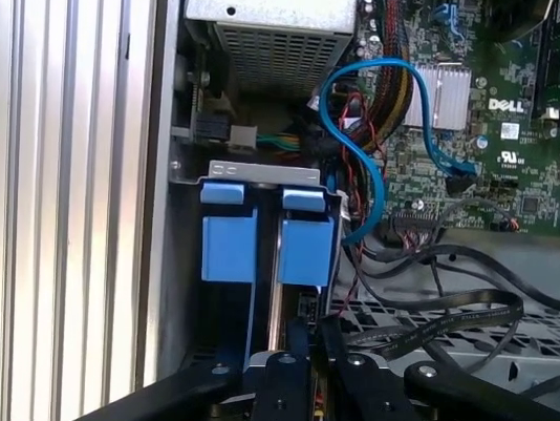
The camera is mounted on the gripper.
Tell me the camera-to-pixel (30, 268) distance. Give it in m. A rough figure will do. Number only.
0.31
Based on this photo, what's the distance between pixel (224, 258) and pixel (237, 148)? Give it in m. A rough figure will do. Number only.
0.07
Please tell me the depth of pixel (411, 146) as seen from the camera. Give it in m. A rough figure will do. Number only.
0.30
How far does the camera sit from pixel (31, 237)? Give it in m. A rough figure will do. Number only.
0.31
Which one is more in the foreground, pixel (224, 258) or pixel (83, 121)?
pixel (224, 258)
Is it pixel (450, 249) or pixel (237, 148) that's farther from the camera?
pixel (450, 249)
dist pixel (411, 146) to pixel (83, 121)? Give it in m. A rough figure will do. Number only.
0.24
